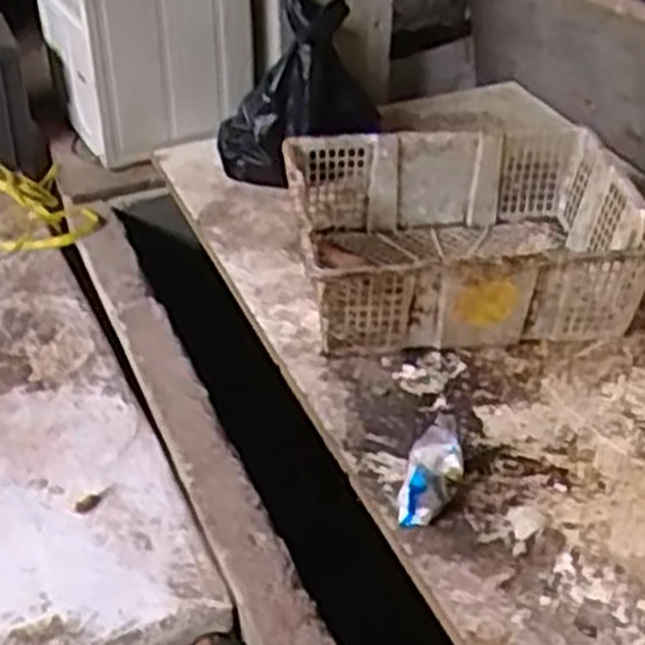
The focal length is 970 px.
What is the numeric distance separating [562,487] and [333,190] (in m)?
0.546

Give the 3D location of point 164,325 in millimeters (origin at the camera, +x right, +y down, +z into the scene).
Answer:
(-218, 4, 1334)

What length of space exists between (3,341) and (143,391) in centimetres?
22.0

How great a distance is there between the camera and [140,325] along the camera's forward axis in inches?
52.55

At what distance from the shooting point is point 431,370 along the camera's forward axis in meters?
1.225

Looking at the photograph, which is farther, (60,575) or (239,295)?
(239,295)

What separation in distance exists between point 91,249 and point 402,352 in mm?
541

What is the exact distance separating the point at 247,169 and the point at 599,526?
775 mm

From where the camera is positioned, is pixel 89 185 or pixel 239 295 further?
pixel 89 185

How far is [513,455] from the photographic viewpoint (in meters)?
1.134

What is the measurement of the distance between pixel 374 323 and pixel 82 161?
683mm

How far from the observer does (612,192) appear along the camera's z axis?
1.350 m

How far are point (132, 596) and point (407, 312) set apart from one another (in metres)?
0.451

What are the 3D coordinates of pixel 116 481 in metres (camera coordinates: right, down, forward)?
(-0.238, 0.184, 1.128)

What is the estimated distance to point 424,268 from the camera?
3.831 ft

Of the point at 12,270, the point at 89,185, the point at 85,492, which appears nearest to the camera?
the point at 85,492

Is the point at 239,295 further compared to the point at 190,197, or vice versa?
the point at 190,197

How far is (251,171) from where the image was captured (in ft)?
4.986

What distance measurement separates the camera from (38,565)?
3.439ft

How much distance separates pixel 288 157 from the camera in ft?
4.272

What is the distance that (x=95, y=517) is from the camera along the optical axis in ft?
3.592

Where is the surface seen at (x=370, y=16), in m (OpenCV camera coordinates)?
(0.080, -0.506, 1.590)

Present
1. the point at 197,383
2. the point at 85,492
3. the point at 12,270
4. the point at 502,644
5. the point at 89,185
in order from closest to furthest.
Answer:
the point at 502,644
the point at 85,492
the point at 197,383
the point at 12,270
the point at 89,185
